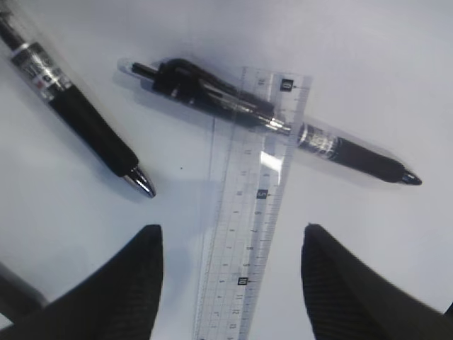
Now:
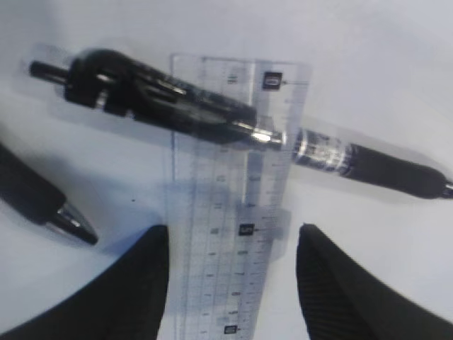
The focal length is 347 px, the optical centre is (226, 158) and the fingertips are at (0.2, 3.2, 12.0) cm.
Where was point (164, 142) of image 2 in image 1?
[207, 126]
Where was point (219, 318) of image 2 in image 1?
[235, 269]
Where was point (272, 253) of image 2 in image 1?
[278, 215]
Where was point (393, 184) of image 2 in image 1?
[365, 169]
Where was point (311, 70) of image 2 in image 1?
[312, 79]
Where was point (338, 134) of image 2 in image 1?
[329, 129]
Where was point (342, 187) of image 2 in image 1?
[329, 169]
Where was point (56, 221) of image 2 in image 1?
[131, 175]
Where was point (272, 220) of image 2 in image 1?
[280, 188]
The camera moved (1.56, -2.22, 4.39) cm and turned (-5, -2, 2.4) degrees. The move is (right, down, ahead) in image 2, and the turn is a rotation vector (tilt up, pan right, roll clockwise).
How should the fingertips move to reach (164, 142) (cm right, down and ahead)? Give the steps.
Match in image 1: (207, 126)
Lens distortion: small
Without the rotation = (207, 126) rotated by (5, 2, -2.4) degrees = (217, 96)
Parallax in x = 217 - 164 = 53 px
Pixels from centre = 217 - 226 = -9 px
Depth = (focal length * move right - pixels from centre * move ahead) / parallax = (347 * 1.56 - (-9) * 4.39) / 53 = (541.32 - (-39.51)) / 53 = 580.83 / 53 = 11.0 cm
Right of the camera = (x - centre x) * depth / focal length = (164 - 226) * 11.0 / 347 = -2.0 cm
Down from the camera = (y - centre y) * depth / focal length = (142 - 158) * 11.0 / 347 = -0.5 cm
Offset = (right, down, depth) - fingertips = (-2.0, -0.5, 11.0) - (0.2, 3.2, 12.0) = (-2.2, -3.7, -1.0) cm
If I closed now, would that point be between the fingertips? no
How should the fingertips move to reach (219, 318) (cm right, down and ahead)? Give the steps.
Match in image 1: (235, 269)
Lens distortion: small
Without the rotation = (235, 269) rotated by (5, 2, -2.4) degrees = (251, 236)
Parallax in y = 236 - 318 = -82 px
Pixels from centre = 236 - 158 = 78 px
Depth = (focal length * move down - pixels from centre * move ahead) / parallax = (347 * (-2.22) - 78 * 4.39) / (-82) = (-770.34 - 342.42) / (-82) = -1112.76 / (-82) = 13.6 cm
Right of the camera = (x - centre x) * depth / focal length = (219 - 226) * 13.6 / 347 = -0.3 cm
Down from the camera = (y - centre y) * depth / focal length = (318 - 158) * 13.6 / 347 = 6.3 cm
Offset = (right, down, depth) - fingertips = (-0.3, 6.3, 13.6) - (0.2, 3.2, 12.0) = (-0.5, 3.1, 1.6) cm
If I closed now, would that point be between the fingertips? no
